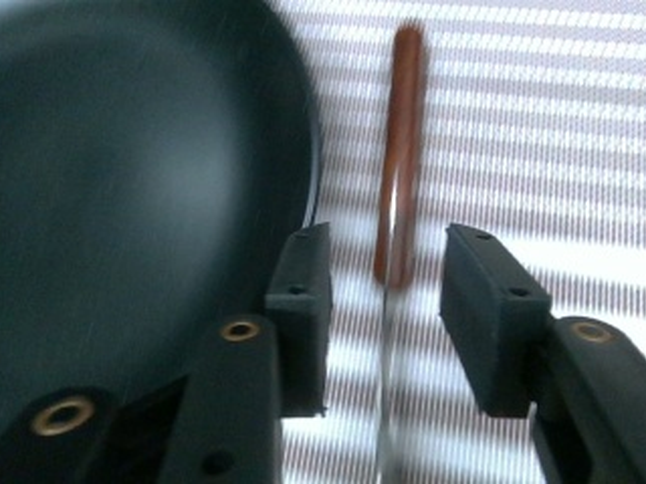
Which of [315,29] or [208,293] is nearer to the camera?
[208,293]

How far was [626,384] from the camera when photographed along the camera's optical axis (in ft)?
0.191

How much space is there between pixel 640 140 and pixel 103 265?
7.78 inches

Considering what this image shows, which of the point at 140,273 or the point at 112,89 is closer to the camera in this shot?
the point at 140,273

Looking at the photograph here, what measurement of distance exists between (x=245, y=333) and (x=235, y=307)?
5.2cm

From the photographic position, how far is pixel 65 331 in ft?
0.525

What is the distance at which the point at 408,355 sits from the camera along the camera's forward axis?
0.477ft

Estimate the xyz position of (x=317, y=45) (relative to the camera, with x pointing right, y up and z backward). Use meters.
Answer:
(-0.002, 0.081, -0.180)

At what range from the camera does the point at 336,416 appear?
0.145 m

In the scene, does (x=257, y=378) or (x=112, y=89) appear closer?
(x=257, y=378)

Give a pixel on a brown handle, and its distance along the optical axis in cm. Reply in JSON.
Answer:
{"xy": [402, 152], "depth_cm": 15.6}

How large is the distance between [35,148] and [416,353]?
0.170 m

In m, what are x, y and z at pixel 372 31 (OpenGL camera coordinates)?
(0.020, 0.086, -0.177)

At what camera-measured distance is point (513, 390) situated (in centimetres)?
7.7

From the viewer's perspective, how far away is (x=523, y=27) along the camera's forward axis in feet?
0.544

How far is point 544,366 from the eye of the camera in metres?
0.071

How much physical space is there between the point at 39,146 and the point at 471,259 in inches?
7.01

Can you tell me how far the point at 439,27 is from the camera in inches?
6.79
